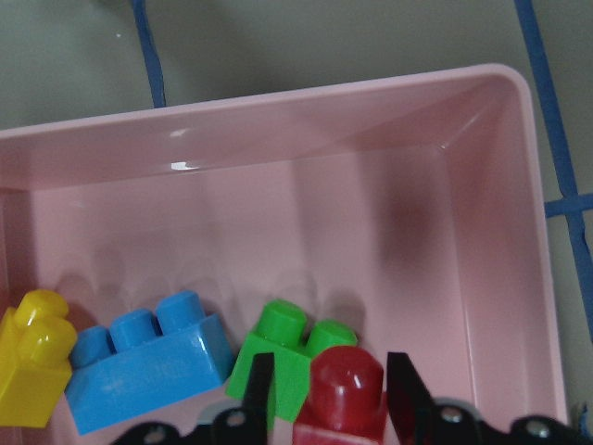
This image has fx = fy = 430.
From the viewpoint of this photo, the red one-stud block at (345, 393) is 146 mm away.
